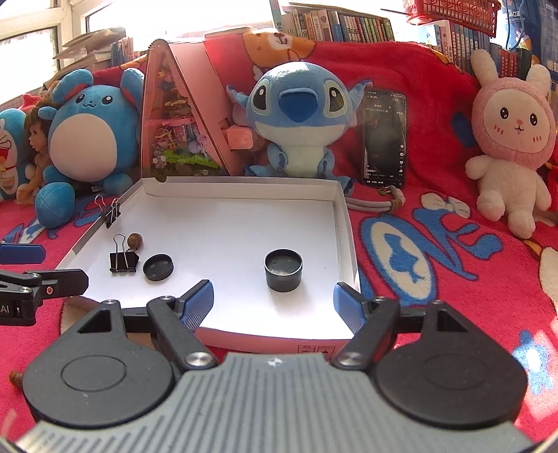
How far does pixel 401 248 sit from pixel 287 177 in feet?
0.597

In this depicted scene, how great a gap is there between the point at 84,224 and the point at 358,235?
39.4 cm

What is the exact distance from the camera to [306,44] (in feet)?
1.199

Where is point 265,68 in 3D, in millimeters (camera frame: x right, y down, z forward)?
(-17, -256, 380)

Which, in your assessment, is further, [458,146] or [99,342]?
[458,146]

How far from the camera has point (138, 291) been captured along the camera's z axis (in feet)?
0.760

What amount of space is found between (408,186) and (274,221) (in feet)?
0.801

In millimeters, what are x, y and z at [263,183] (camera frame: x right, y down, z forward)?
(-17, -53, 350)

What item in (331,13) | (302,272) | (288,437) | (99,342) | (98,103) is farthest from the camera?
(331,13)

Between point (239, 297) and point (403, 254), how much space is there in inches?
7.19

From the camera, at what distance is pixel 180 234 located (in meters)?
0.305

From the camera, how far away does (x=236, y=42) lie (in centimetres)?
37.2

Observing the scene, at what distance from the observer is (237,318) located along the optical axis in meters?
0.213

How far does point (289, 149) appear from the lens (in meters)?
0.349

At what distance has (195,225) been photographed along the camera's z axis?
32.0cm

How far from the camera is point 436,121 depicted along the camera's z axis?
0.363m

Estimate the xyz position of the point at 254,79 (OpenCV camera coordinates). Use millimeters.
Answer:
(-37, -244, 397)

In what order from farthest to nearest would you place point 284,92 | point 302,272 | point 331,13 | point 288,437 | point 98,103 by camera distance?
point 331,13
point 98,103
point 284,92
point 302,272
point 288,437

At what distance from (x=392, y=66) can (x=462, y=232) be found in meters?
0.289

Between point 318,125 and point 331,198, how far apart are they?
0.100 m

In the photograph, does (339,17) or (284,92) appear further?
(339,17)

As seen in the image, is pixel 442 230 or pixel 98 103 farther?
pixel 98 103

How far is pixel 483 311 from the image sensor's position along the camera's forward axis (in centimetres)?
18.9
